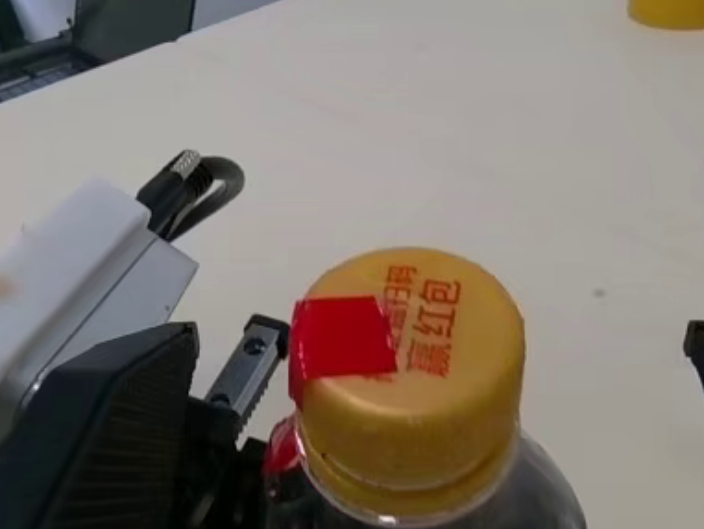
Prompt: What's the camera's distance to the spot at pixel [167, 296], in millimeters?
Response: About 138 mm from the camera.

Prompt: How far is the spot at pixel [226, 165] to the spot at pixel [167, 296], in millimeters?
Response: Around 45 mm, point to point.

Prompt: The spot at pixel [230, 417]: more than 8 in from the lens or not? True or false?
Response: false

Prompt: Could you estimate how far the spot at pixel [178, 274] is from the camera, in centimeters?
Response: 14.1 cm.

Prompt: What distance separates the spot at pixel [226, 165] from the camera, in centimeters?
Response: I'd estimate 17.2 cm.

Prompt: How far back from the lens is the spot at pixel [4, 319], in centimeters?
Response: 11.9 cm, roughly.

